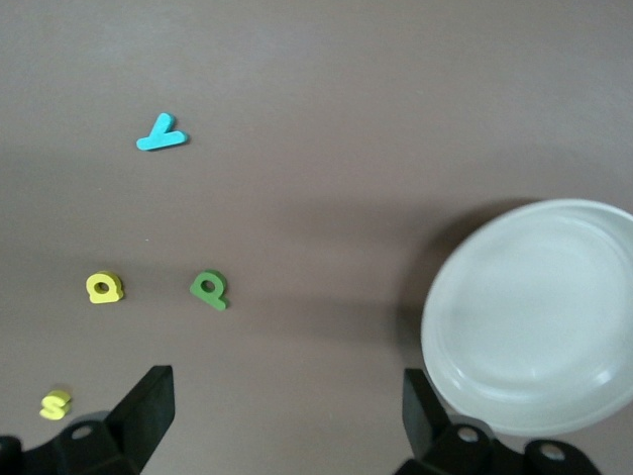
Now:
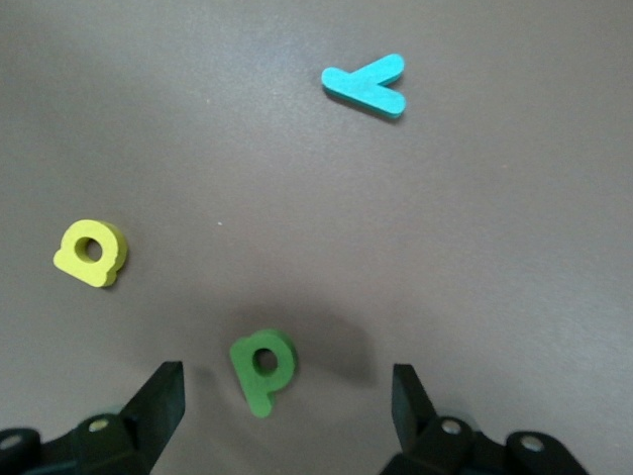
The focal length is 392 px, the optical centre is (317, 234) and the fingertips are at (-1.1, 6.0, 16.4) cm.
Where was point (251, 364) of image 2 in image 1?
[203, 290]
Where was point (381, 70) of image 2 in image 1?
[161, 125]
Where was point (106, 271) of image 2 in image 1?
[115, 292]
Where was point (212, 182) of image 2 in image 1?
[130, 224]
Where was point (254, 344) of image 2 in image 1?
[199, 281]
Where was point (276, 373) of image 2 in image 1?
[216, 287]
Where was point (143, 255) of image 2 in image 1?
[126, 274]
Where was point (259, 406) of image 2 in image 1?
[219, 305]
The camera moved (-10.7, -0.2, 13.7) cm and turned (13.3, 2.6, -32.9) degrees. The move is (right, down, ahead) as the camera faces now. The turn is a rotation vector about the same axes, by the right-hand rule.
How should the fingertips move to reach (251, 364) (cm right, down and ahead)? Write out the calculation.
In image 1: (203, 290)
Lens distortion: small
Corrected for the turn = (203, 290) rotated by (-13.3, -2.6, 32.9) degrees = (140, 302)
Parallax in x = 140 − 251 = -111 px
Pixels from centre = 140 − 317 = -177 px
Depth = (focal length × move right − pixels from centre × move ahead) / parallax = (392 × (-10.7) − (-177) × 13.7) / (-111) = (-4194.4 − (-2424.9)) / (-111) = -1769.5 / (-111) = 15.9 cm
Right of the camera = (x − centre x) × depth / focal length = (251 − 317) × 15.9 / 392 = -2.7 cm
Down from the camera = (y − centre y) × depth / focal length = (364 − 234) × 15.9 / 392 = 5.3 cm
Offset = (right, down, depth) − fingertips = (-2.7, 5.3, 15.9) − (-1.1, 6.0, 16.4) = (-1.6, -0.7, -0.5) cm
If I closed now, would that point be between the fingertips? yes
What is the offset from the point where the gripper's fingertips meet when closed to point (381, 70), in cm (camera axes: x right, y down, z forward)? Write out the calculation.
In image 1: (161, 125)
Lens distortion: small
Corrected for the turn = (161, 125) rotated by (-13.3, -2.6, 32.9) degrees = (207, 145)
Parallax in x = 207 − 381 = -174 px
Pixels from centre = 207 − 317 = -110 px
Depth = (focal length × move right − pixels from centre × move ahead) / parallax = (392 × (-10.7) − (-110) × 13.7) / (-174) = (-4194.4 − (-1507)) / (-174) = -2687.4 / (-174) = 15.4 cm
Right of the camera = (x − centre x) × depth / focal length = (381 − 317) × 15.4 / 392 = 2.5 cm
Down from the camera = (y − centre y) × depth / focal length = (70 − 234) × 15.4 / 392 = -6.4 cm
Offset = (right, down, depth) − fingertips = (2.5, -6.4, 15.4) − (-1.1, 6.0, 16.4) = (3.6, -12.4, -1.0) cm
If I closed now, would that point be between the fingertips? no
